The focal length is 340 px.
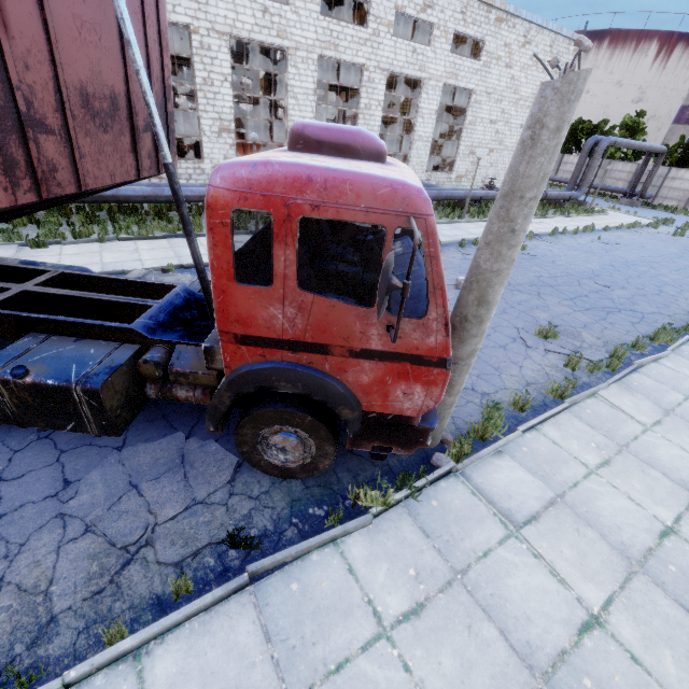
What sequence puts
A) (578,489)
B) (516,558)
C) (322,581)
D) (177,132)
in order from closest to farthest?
1. (322,581)
2. (516,558)
3. (578,489)
4. (177,132)

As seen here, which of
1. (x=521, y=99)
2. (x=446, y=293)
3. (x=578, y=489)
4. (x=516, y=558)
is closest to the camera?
(x=446, y=293)

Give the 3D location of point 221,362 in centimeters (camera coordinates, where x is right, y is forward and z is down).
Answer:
(-132, 370, 19)

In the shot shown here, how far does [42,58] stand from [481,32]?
2772 cm

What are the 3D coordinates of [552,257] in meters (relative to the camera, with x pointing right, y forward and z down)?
(9.31, 15.39, -3.87)

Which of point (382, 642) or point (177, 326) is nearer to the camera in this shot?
point (382, 642)

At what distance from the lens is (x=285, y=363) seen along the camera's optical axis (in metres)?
3.42

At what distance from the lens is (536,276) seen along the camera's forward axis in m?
13.0

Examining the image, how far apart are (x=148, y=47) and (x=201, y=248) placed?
8150 millimetres

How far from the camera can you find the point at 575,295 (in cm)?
1163

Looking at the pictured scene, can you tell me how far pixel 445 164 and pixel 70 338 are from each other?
29635 millimetres

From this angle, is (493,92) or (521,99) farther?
(521,99)

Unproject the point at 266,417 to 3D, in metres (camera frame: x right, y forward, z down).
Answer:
(-0.90, 3.96, 0.84)

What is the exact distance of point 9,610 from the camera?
317cm

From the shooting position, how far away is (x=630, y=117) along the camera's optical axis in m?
39.5

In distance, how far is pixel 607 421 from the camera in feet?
20.6

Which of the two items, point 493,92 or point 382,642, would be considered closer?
point 382,642

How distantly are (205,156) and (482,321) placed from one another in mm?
18109

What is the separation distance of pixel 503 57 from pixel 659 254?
655 inches

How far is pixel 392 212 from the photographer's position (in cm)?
265

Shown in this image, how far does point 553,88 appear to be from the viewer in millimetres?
3170

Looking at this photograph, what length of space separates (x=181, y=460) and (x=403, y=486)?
301 cm

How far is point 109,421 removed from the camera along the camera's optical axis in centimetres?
385
